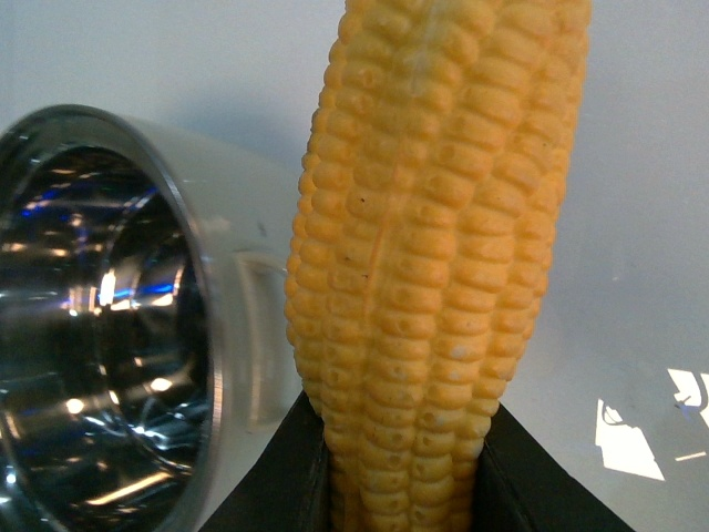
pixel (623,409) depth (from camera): 9 inches
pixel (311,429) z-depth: 3 inches
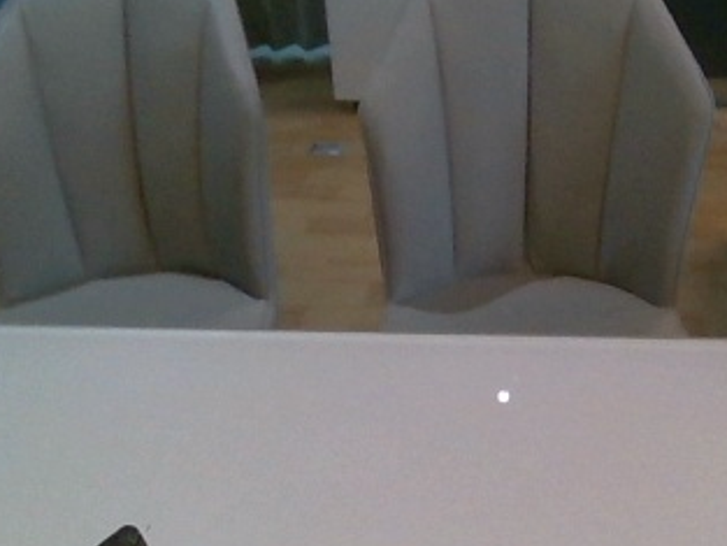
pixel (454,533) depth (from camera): 24 inches
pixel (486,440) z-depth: 27 inches
